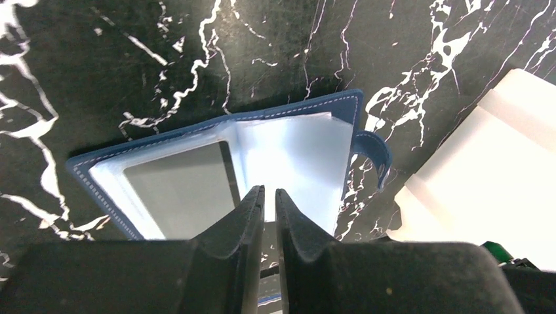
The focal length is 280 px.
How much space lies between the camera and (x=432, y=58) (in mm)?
174

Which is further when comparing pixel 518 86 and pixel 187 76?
pixel 518 86

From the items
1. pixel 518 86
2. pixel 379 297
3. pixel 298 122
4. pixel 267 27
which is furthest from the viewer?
pixel 518 86

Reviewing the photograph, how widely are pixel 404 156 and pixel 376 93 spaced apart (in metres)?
0.09

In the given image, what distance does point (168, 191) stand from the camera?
6.34 inches

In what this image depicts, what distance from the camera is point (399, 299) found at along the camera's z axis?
30mm

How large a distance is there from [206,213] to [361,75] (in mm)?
127

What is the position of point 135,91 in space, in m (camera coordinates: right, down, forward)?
(-0.062, -0.031, 0.127)

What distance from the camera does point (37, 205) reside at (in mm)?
151

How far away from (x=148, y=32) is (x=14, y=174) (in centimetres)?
9.7

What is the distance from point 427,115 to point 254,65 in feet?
0.48

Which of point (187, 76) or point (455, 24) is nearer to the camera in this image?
point (187, 76)

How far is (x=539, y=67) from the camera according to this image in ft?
0.72

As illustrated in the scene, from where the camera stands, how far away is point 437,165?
0.815 ft

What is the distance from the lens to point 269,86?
14.9 centimetres

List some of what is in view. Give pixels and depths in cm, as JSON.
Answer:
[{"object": "grey card", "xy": [177, 190], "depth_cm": 16.2}]

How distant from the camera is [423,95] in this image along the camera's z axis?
19.5 centimetres

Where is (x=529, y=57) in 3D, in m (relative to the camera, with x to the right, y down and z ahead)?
(0.188, -0.075, 0.206)
